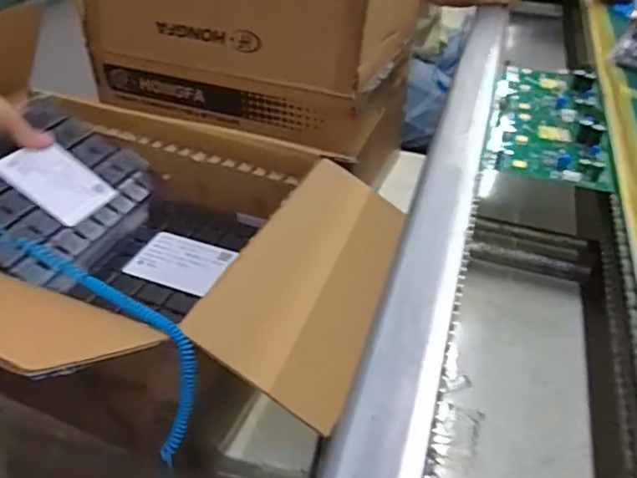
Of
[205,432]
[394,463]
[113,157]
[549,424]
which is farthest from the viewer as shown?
[113,157]

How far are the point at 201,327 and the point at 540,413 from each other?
27.2cm

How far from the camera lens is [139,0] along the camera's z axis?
2.460ft

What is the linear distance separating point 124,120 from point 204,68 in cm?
13.1

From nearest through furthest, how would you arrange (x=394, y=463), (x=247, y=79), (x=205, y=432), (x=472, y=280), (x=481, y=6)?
(x=394, y=463), (x=205, y=432), (x=472, y=280), (x=247, y=79), (x=481, y=6)

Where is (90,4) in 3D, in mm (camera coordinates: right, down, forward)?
(-312, -321, 778)

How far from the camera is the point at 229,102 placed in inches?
29.78

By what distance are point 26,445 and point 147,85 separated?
0.48 meters

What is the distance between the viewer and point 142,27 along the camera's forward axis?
76.7 centimetres

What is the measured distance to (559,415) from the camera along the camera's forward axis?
0.45 m

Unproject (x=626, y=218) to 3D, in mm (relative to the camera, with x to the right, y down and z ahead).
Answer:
(254, -17, 468)

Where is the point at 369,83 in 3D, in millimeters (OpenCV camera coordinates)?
(61, -188, 692)

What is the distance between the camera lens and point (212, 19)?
2.375 ft

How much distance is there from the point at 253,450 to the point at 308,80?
423mm

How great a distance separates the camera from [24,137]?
59.2 cm

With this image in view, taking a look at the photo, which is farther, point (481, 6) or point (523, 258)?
point (481, 6)

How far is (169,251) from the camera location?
60.9 cm

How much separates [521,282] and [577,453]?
19.3cm

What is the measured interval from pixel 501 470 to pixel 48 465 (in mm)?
492

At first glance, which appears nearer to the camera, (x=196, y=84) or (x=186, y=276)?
(x=186, y=276)

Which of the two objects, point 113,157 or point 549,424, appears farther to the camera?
point 113,157

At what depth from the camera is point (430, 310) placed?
38.0 centimetres

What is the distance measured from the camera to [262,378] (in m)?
0.41
